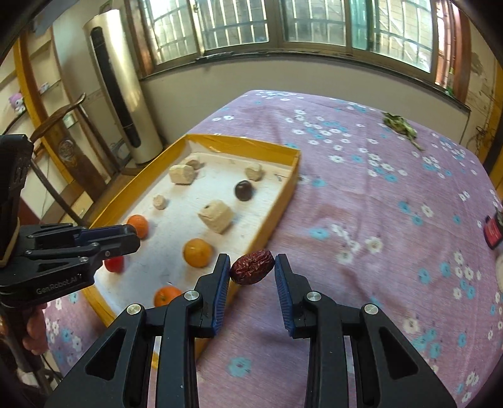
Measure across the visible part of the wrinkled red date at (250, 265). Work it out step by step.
Physical size ≈ 2.0 cm
Endpoints: (245, 254), (259, 281)
Size in the image = √((259 − 245)² + (281 − 254)²) = 30 px
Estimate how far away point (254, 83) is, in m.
1.126
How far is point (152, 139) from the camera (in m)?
1.661
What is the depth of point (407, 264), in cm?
16.9
